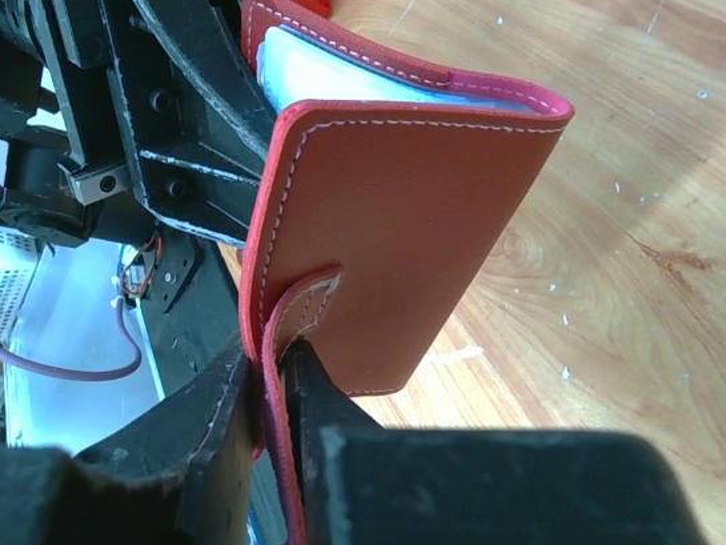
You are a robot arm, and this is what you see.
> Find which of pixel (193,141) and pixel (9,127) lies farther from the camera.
Pixel (9,127) is further away.
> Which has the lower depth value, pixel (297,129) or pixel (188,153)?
Should be pixel (297,129).
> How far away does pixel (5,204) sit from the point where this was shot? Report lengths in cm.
Around 39.4 centimetres.
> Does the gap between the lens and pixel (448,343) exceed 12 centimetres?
yes
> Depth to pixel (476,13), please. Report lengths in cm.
Pixel (476,13) sits about 29.5 centimetres away.
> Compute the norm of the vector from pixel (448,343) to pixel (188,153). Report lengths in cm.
approx 15.6 centimetres
